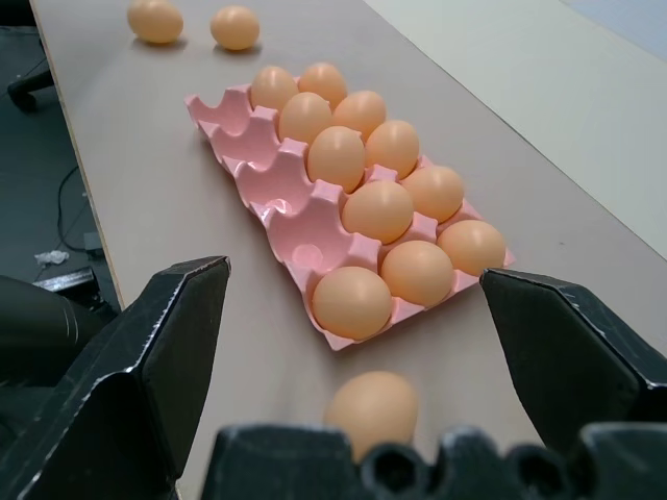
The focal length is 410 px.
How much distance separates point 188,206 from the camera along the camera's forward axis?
0.932 feet

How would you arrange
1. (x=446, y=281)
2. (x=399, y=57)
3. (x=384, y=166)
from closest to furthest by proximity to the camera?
(x=446, y=281) → (x=384, y=166) → (x=399, y=57)

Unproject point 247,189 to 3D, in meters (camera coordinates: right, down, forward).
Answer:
(-0.052, -0.038, 0.265)

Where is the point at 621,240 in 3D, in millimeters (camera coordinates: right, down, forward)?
(229, -7, 319)

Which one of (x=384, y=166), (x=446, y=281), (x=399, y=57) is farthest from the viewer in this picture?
(x=399, y=57)

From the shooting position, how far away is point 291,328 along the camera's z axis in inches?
9.21

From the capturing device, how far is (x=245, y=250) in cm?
26.8

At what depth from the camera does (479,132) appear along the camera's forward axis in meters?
0.391

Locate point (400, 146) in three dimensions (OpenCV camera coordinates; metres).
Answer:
(0.051, -0.072, 0.289)

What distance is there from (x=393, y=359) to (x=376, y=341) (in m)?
0.014

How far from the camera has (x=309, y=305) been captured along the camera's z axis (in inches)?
8.44

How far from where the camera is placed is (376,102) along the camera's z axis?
31.5cm

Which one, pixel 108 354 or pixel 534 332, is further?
pixel 534 332

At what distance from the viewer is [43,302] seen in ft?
1.311

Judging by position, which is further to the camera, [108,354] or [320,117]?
[320,117]

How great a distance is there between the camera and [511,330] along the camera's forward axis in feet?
0.297

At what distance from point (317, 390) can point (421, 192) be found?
0.140 meters

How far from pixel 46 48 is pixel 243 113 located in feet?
0.746

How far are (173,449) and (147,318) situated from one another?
21 millimetres

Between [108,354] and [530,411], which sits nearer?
[108,354]

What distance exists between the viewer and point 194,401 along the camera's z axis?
0.242 ft

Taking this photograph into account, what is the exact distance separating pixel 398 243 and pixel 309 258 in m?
0.055

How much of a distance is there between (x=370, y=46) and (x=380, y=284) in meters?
0.370
